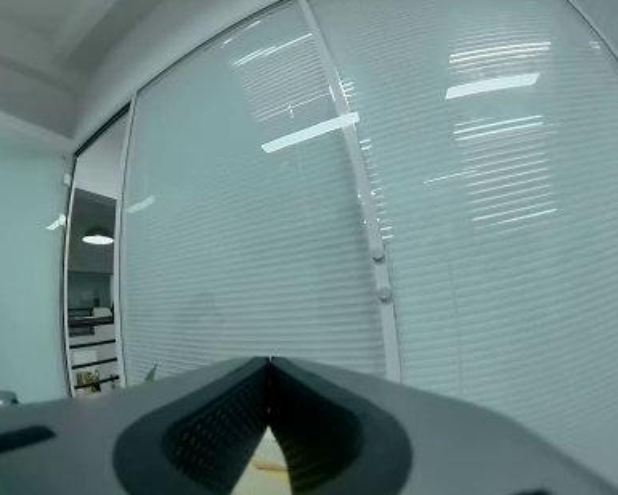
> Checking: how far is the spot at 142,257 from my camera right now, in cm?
78.6
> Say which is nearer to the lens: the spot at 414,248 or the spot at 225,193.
spot at 414,248
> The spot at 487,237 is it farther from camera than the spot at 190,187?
no
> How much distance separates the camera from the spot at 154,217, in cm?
78.3
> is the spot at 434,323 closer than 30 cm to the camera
no
